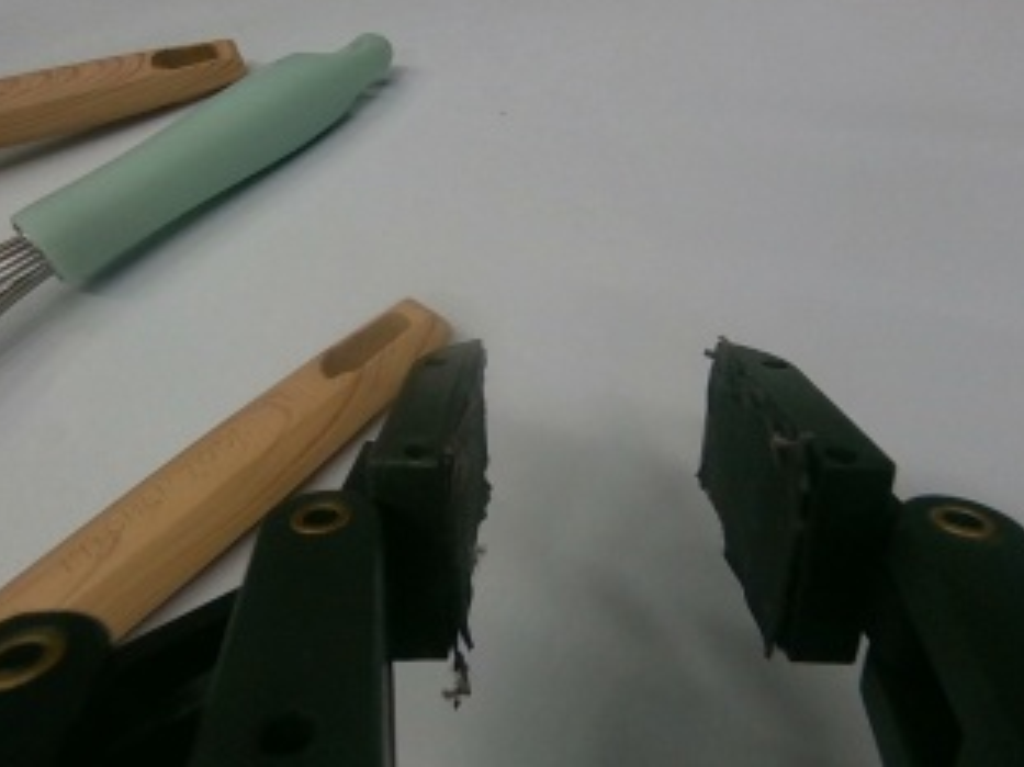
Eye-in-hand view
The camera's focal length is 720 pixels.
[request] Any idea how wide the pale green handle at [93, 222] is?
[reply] 24 mm
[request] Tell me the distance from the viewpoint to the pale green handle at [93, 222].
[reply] About 193 mm from the camera.
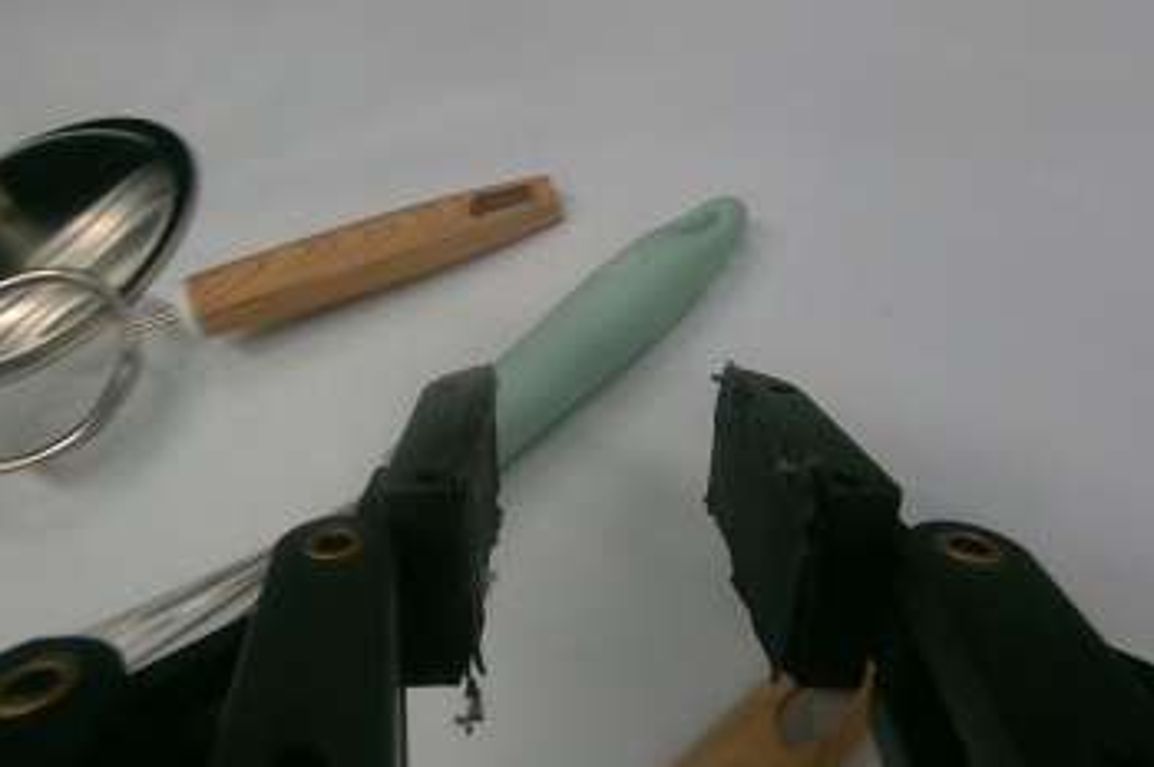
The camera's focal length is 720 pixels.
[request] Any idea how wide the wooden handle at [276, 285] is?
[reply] 20 mm
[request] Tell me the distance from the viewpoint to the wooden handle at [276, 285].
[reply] About 217 mm from the camera.
